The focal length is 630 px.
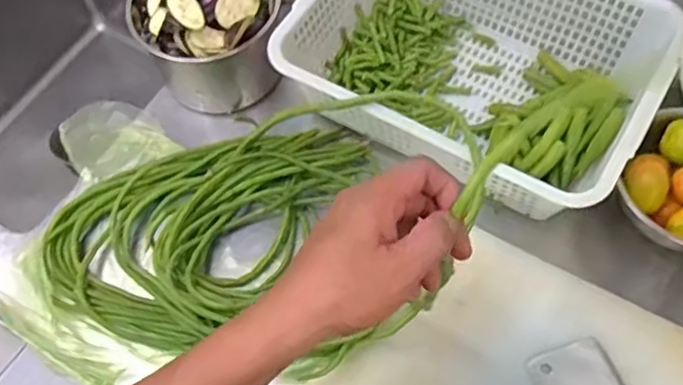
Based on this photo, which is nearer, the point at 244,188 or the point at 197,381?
the point at 197,381

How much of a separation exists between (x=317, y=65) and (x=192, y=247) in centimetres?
27.3

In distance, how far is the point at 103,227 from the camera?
727 millimetres

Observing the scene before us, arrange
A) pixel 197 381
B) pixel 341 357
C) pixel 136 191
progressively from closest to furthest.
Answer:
pixel 197 381 < pixel 341 357 < pixel 136 191

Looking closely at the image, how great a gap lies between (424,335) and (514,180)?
0.185 metres

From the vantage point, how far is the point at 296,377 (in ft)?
1.963

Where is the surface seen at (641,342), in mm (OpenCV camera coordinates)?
(292, 147, 607)

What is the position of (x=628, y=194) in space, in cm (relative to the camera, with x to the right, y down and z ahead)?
(29.6, 0.4, 65.8)

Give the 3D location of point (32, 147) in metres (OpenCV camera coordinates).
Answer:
(-0.611, -0.085, 1.262)

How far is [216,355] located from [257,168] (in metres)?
0.396

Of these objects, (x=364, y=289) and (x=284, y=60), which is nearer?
(x=364, y=289)

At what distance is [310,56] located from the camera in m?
0.779

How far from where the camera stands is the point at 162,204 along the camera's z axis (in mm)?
720

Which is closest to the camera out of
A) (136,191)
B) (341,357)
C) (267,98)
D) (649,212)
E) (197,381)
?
(197,381)

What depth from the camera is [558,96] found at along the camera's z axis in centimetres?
74.5

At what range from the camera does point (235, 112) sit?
0.818 m

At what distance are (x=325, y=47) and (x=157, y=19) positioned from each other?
0.660ft

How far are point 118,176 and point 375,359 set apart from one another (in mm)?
370

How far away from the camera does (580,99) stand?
715 millimetres

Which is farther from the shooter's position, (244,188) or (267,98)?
(267,98)

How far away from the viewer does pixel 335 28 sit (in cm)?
80.9

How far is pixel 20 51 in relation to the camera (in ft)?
4.002

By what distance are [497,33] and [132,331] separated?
59.1 cm
